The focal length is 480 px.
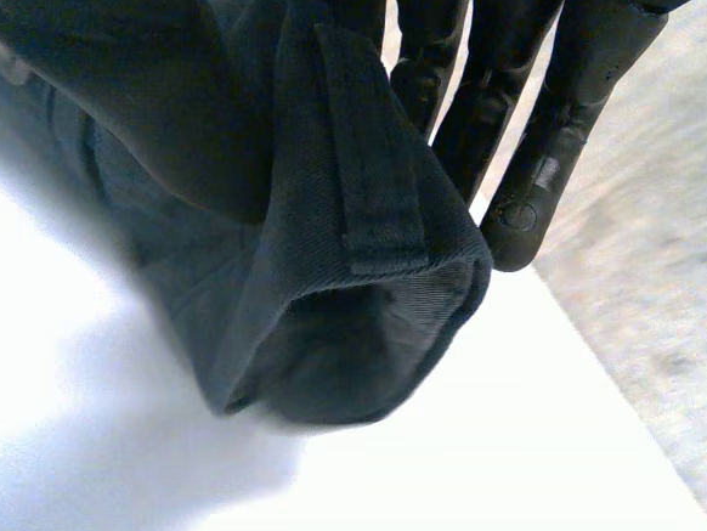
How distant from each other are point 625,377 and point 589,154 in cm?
26.8

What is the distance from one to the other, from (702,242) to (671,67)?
0.205m

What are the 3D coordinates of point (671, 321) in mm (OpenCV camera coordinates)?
(349, 62, 518)

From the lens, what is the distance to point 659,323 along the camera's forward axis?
20.65 inches

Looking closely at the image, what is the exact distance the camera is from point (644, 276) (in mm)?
536

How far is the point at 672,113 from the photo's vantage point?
1.742 ft

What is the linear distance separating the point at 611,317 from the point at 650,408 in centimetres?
10.6

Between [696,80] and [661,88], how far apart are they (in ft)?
0.110

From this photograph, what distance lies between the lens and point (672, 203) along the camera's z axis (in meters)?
0.525

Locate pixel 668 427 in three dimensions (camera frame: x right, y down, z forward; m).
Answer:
(0.341, 0.175, 0.511)

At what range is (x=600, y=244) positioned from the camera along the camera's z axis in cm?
56.7

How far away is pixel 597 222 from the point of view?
1.873 ft

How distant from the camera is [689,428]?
50.0cm

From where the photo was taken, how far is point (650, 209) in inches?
21.17

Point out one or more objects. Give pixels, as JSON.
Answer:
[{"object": "shorts", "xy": [343, 249]}]
